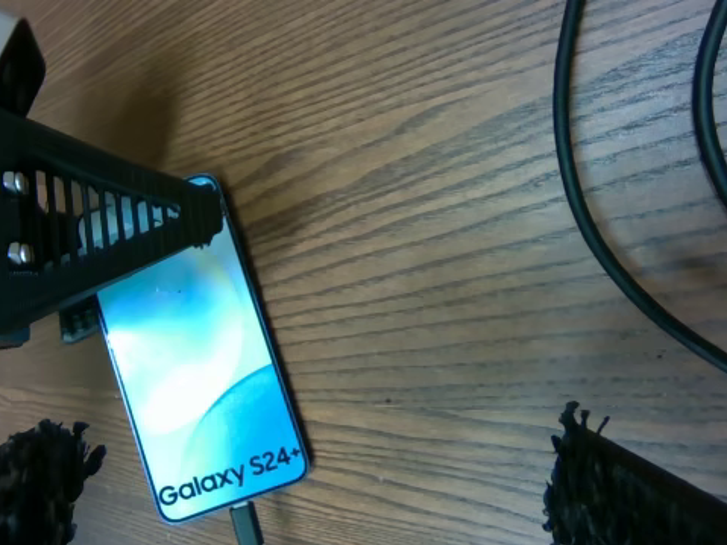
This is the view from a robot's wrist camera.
(1) I need the actual distance from the spot at pixel [548, 374] to the spot at pixel [474, 97], not the on-screen one. A rough figure will do. Use a full sentence.
Solution: As the crow flies, the spot at pixel [548, 374] to the spot at pixel [474, 97] is 10 cm.
(2) Which one's further back, the spot at pixel [594, 181] or the spot at pixel [483, 483]? Use a full sentence.
Solution: Out of the spot at pixel [594, 181] and the spot at pixel [483, 483], the one further from the camera is the spot at pixel [483, 483].
(3) Hey, which is nearer the camera, the spot at pixel [305, 266] or the spot at pixel [548, 374]? Use a full sentence.
Solution: Of the spot at pixel [305, 266] and the spot at pixel [548, 374], the shallower in depth is the spot at pixel [548, 374].
